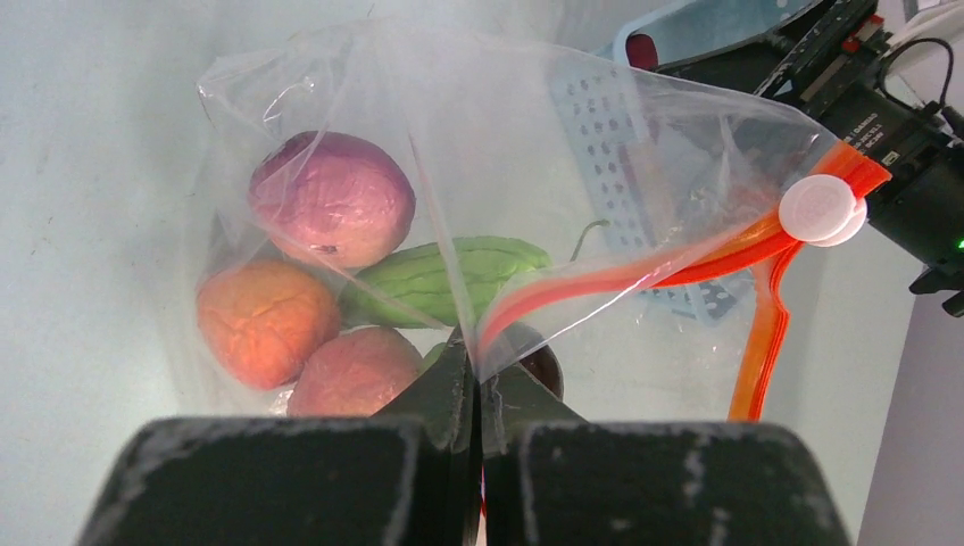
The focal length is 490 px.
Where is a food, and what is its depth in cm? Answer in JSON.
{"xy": [269, 319], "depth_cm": 22.7}
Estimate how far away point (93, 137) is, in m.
0.233
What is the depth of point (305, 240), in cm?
24.3
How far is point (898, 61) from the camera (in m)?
0.262
